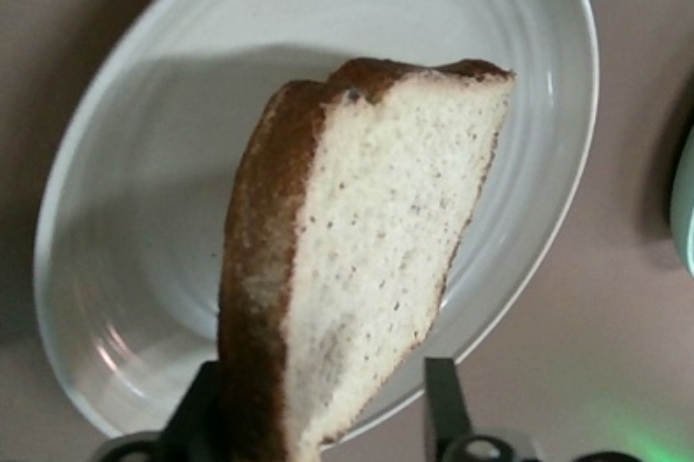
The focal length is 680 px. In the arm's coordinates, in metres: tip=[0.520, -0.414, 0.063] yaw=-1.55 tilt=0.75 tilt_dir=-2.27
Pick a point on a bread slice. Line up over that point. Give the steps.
Bread slice: at (361, 246)
Going straight down, the gripper lands at: (332, 396)
Error right in the image ≈ 0.010 m
Error up in the image ≈ 0.042 m
Image right, in the arm's axes = (cos(yaw), sin(yaw)) = (cos(-1.55), sin(-1.55)) = (0.021, -1.000)
Image up, in the arm's axes = (-sin(yaw), cos(yaw)) = (1.000, 0.021)
Move = error right × image right + error up × image up = 0.010 × (0.021, -1.000) + 0.042 × (1.000, 0.021) = (0.042, -0.009) m
Target = tip + move = (0.520, -0.414) + (0.042, -0.009) = (0.562, -0.423) m
Length of the move = √(0.042² + (-0.009)²) = 0.043 m
Already lined up (within 0.02 m)? 0.043 ≥ 0.02, so no
